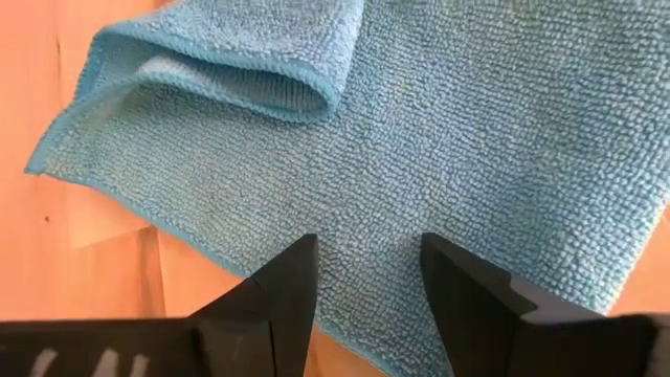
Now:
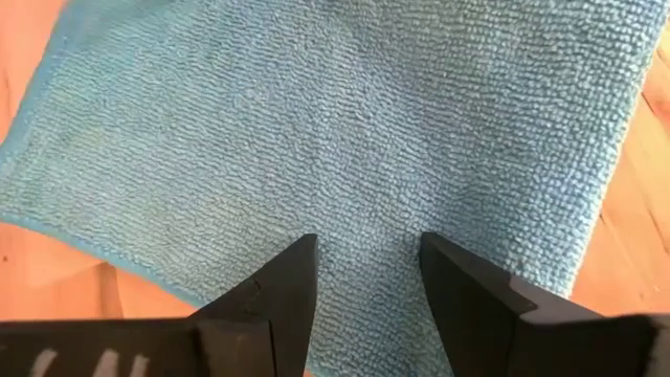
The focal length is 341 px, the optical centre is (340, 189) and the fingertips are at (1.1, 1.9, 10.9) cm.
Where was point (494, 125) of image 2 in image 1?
[560, 119]
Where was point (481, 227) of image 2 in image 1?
[534, 218]
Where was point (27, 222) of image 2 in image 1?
[90, 182]
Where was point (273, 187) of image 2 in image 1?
[319, 163]
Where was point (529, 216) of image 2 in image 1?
[589, 211]
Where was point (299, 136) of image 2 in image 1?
[353, 116]
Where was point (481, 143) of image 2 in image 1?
[543, 136]
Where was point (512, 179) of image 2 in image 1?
[574, 173]
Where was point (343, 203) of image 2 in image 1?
[389, 183]
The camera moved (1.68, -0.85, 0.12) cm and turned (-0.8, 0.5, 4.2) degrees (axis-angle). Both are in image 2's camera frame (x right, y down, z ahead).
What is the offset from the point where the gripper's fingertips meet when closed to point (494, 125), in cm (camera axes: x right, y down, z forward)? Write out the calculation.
Match in image 1: (560, 119)
Lens distortion: small
Corrected for the turn = (560, 119) rotated by (0.8, -0.5, -4.2) degrees = (551, 99)
Disparity in x = 551 - 494 = 57 px
Pixels from centre = 551 - 340 = 211 px
Depth = (focal length · move right - pixels from centre · move ahead) / disparity = (341 · 1.68 - 211 · 0.12) / 57 = (572.88 - 25.32) / 57 = 547.56 / 57 = 9.6 cm
Right of the camera = (x - centre x) · depth / focal length = (494 - 340) · 9.6 / 341 = 4.3 cm
Down from the camera = (y - centre y) · depth / focal length = (125 - 189) · 9.6 / 341 = -1.8 cm
Offset = (right, down, depth) - fingertips = (4.3, -1.8, 9.6) - (1.1, 1.9, 10.9) = (3.2, -3.7, -1.3) cm
Between the fingers? no
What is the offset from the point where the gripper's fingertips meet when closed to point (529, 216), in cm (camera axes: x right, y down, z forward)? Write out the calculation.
Match in image 1: (589, 211)
Lens distortion: small
Corrected for the turn = (589, 211) rotated by (0.8, -0.5, -4.2) degrees = (585, 188)
Disparity in x = 585 - 529 = 56 px
Pixels from centre = 585 - 340 = 245 px
Depth = (focal length · move right - pixels from centre · move ahead) / disparity = (341 · 1.68 - 245 · 0.12) / 56 = (572.88 - 29.4) / 56 = 543.48 / 56 = 9.7 cm
Right of the camera = (x - centre x) · depth / focal length = (529 - 340) · 9.7 / 341 = 5.4 cm
Down from the camera = (y - centre y) · depth / focal length = (216 - 189) · 9.7 / 341 = 0.8 cm
Offset = (right, down, depth) - fingertips = (5.4, 0.8, 9.7) - (1.1, 1.9, 10.9) = (4.3, -1.1, -1.2) cm
Between the fingers? maybe
